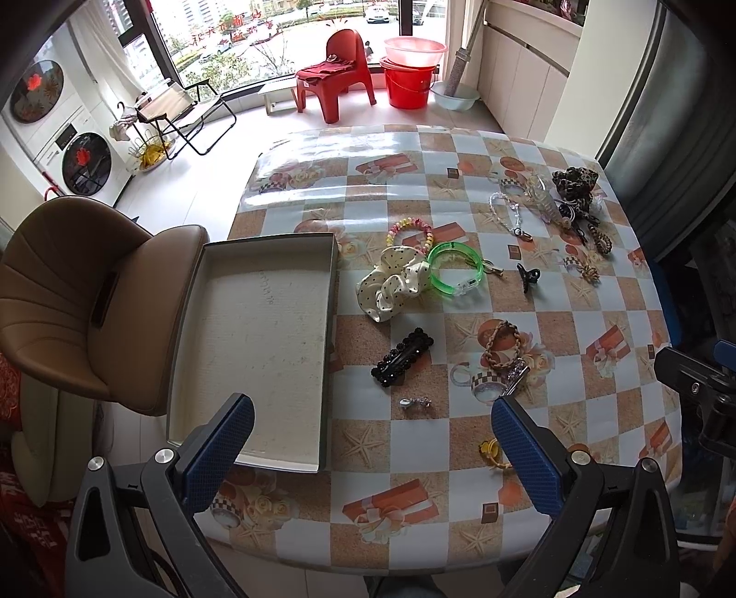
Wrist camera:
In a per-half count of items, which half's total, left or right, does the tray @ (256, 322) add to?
left
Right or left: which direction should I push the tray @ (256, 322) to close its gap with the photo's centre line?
right
